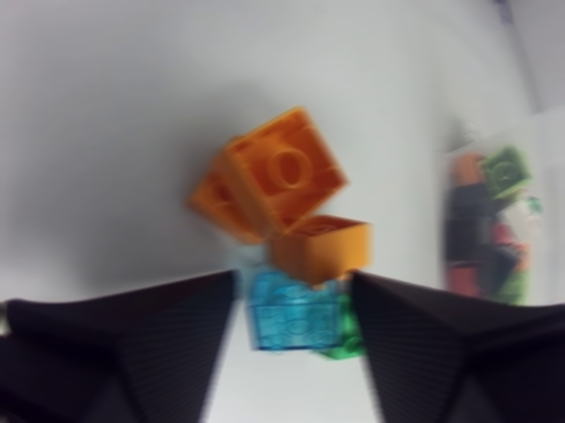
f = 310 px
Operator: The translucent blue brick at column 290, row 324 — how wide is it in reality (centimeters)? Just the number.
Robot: 3.6
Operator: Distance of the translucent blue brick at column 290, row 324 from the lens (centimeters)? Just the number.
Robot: 11.4
